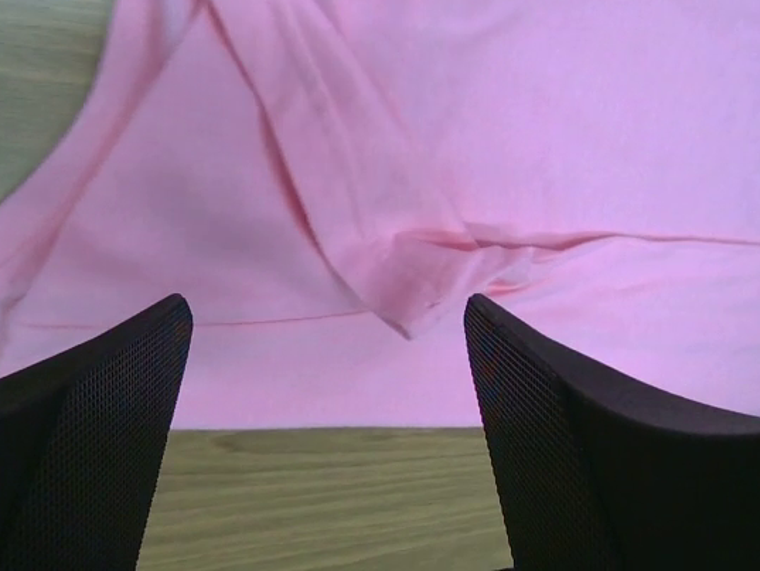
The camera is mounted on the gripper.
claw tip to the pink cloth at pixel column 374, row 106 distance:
94 millimetres.
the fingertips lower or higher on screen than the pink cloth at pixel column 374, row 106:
Lower.
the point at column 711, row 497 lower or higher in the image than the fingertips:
Lower.
